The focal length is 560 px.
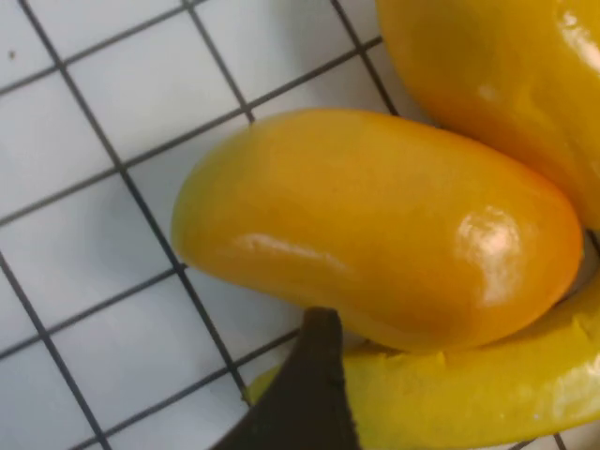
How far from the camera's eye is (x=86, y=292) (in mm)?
187

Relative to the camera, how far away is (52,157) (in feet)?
0.614

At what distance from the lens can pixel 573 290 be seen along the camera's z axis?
20.6 centimetres

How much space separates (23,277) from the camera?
0.185 m

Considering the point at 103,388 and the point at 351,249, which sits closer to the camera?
the point at 351,249

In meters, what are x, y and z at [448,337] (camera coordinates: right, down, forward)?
(0.040, 0.028, 0.149)

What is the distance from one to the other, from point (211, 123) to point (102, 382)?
0.094 m

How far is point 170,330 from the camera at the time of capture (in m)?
0.190

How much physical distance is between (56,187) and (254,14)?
0.089 meters

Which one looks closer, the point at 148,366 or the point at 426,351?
the point at 426,351

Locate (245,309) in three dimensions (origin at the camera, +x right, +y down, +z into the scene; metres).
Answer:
(-0.018, 0.026, 0.193)

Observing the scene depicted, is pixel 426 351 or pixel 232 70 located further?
pixel 232 70

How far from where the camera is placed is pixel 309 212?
0.142m

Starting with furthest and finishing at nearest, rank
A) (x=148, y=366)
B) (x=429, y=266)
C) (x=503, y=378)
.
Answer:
(x=148, y=366), (x=503, y=378), (x=429, y=266)

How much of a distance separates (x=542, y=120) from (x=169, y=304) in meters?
0.127

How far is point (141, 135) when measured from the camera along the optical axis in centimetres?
19.1

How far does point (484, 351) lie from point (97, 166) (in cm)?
13.6

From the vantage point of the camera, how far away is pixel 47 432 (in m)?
0.184

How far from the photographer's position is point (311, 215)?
142 mm

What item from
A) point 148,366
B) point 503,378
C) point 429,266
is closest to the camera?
point 429,266

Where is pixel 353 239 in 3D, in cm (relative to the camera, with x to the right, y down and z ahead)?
(1.4, 0.2, 14.2)

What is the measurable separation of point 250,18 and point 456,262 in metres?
0.113

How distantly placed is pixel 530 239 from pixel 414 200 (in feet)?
0.102
